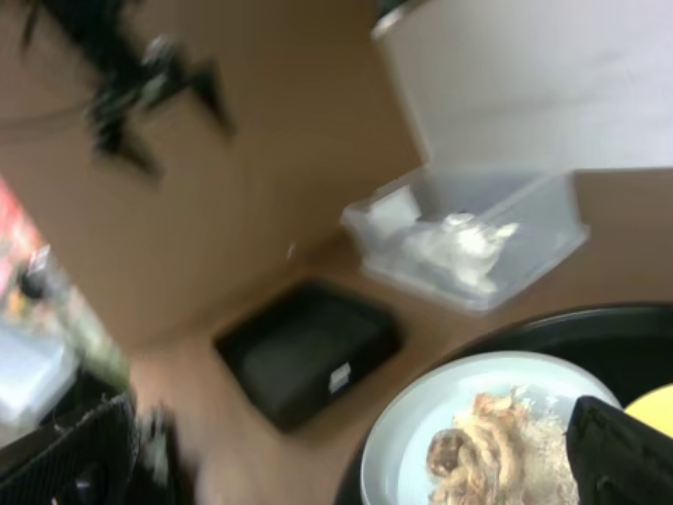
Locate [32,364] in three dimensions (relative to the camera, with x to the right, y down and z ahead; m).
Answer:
(-0.236, 0.087, 0.357)

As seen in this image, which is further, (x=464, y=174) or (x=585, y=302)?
(x=464, y=174)

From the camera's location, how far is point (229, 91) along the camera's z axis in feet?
2.992

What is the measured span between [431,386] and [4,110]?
825mm

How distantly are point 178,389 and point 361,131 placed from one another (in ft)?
2.196

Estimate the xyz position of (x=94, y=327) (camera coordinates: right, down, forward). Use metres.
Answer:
(-0.464, 0.144, 0.884)

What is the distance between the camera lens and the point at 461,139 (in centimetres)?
97.1

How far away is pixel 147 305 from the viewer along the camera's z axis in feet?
3.002

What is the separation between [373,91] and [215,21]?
365 mm

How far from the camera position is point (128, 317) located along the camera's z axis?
0.905m

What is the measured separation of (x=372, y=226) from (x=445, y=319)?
18.6cm

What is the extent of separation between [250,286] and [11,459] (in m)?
0.906

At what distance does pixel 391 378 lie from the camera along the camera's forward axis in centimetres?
47.0

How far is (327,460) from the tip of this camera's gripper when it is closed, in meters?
0.344

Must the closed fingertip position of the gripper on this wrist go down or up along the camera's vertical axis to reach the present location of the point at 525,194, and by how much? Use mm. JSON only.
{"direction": "up", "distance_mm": 100}

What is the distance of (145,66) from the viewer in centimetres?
42.6

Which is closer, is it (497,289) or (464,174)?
(497,289)

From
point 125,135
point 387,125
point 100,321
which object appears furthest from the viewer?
point 387,125

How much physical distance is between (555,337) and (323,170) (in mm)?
702

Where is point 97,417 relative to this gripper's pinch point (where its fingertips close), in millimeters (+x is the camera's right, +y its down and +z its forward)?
(-46, -5, -12)

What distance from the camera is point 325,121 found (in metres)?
1.000

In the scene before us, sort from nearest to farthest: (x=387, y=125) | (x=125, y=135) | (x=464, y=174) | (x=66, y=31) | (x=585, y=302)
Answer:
(x=66, y=31)
(x=585, y=302)
(x=125, y=135)
(x=464, y=174)
(x=387, y=125)

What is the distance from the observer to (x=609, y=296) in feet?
1.411

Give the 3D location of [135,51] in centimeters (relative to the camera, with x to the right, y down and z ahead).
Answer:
(-18.4, -18.4, 41.8)

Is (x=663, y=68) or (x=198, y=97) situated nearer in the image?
(x=198, y=97)

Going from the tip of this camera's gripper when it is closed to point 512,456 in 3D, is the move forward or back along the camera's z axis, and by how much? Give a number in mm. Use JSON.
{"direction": "forward", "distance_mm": 200}

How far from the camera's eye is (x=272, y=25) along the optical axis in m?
0.925
